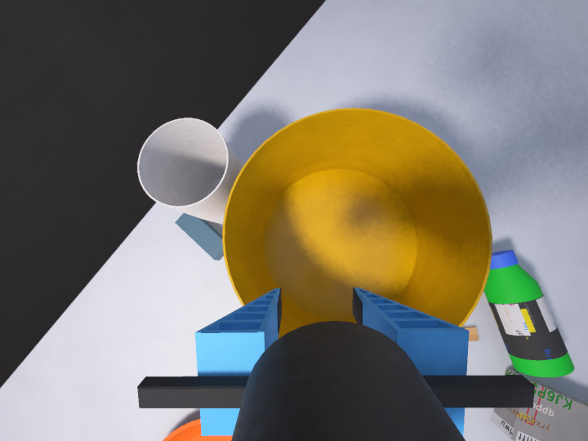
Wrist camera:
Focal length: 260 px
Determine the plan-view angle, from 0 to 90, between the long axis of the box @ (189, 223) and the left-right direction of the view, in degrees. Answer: 41
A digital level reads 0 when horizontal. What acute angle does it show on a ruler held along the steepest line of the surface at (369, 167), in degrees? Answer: 83
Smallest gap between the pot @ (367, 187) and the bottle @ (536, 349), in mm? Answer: 57
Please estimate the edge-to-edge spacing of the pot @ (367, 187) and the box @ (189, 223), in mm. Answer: 37
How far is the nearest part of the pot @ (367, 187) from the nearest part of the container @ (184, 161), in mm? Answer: 7
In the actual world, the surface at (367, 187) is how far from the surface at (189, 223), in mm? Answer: 221
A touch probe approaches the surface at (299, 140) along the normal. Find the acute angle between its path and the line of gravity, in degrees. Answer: 88
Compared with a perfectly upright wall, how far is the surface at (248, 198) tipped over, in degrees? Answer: 3
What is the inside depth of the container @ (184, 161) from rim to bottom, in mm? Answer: 124
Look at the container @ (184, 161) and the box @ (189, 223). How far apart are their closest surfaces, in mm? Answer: 7
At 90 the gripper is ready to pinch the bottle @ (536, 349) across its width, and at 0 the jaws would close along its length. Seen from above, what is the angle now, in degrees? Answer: 76
